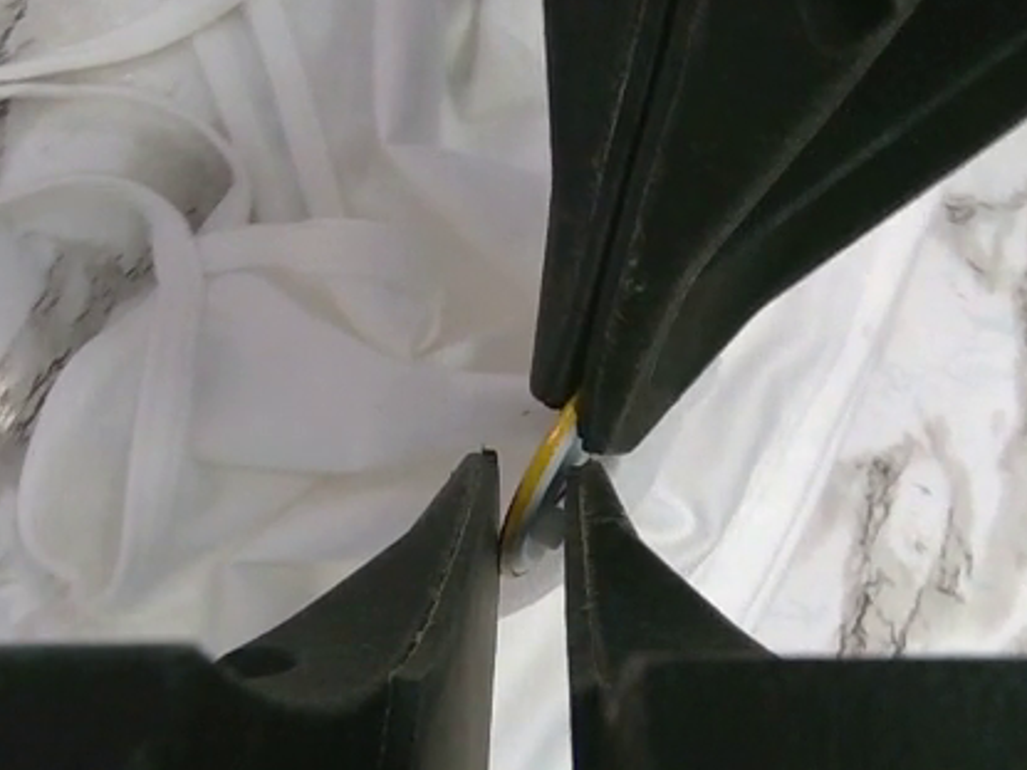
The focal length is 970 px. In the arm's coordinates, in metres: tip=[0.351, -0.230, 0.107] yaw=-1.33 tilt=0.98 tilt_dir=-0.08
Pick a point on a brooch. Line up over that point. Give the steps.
Brooch: at (545, 466)
Going straight down, the gripper lands at: (388, 448)
Offset right in the image ≈ -0.005 m, ignoring height (the point only appears right of the landing spot because of the viewpoint)
Offset up in the image ≈ 0.003 m
Image right, in the arm's axes = (cos(yaw), sin(yaw)) = (cos(-1.33), sin(-1.33)) = (0.238, -0.971)
Image up, in the arm's axes = (-sin(yaw), cos(yaw)) = (0.971, 0.238)
Move = offset right · image right + offset up · image up = -0.005 · (0.238, -0.971) + 0.003 · (0.971, 0.238) = (0.002, 0.006) m
Goal = tip + move = (0.351, -0.230) + (0.002, 0.006) = (0.353, -0.224) m
Length of the move = √(0.002² + 0.006²) = 0.006 m
Lined up before the move (within 0.02 m)? 0.006 < 0.02, so yes
